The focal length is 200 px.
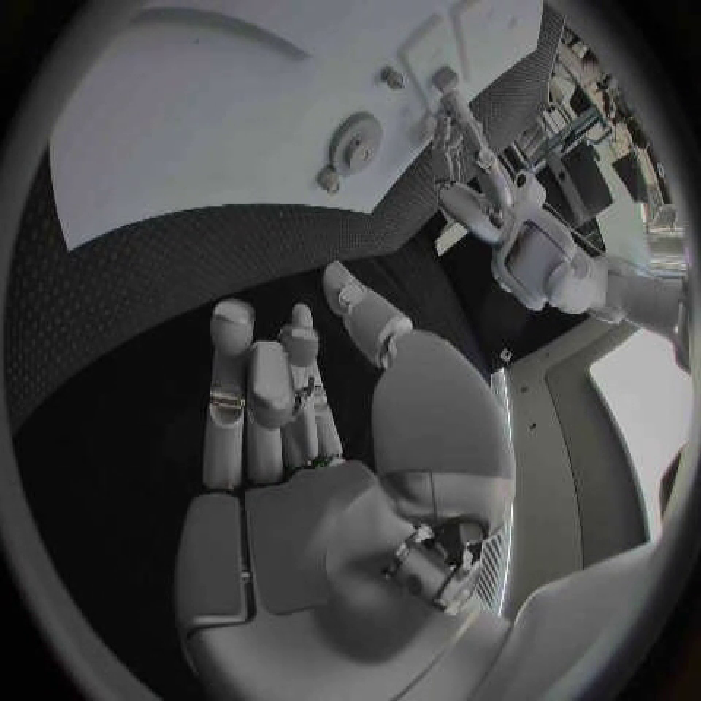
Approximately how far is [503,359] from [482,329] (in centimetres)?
48.1

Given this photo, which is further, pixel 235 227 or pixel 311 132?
pixel 235 227

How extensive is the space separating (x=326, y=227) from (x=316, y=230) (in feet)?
0.066

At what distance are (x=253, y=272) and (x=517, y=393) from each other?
274.9cm

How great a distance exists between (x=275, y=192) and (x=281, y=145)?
0.044 m

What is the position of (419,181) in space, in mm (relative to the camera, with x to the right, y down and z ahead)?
(150, -272, 324)

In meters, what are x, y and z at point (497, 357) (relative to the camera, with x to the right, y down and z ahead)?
(2.175, 0.080, 2.318)

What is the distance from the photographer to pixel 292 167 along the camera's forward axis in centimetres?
14.7

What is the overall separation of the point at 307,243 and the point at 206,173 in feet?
0.639

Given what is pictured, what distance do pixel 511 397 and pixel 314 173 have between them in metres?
2.752

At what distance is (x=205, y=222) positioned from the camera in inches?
5.30

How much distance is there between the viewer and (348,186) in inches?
8.65

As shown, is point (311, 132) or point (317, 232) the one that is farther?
point (317, 232)

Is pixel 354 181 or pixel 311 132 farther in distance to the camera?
pixel 354 181

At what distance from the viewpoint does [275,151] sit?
122mm

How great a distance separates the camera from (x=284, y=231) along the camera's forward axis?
0.736 ft

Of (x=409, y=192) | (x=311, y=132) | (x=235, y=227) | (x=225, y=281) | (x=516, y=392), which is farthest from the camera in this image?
(x=516, y=392)

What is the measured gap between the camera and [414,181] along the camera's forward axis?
315 millimetres

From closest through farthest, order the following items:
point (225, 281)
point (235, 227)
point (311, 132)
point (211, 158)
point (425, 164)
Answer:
point (211, 158)
point (311, 132)
point (235, 227)
point (225, 281)
point (425, 164)

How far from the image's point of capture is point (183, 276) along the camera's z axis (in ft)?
0.525

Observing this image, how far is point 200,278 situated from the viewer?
7.18 inches

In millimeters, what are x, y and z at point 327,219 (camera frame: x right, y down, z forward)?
(-26, -156, 268)

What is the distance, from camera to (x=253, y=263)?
0.768ft
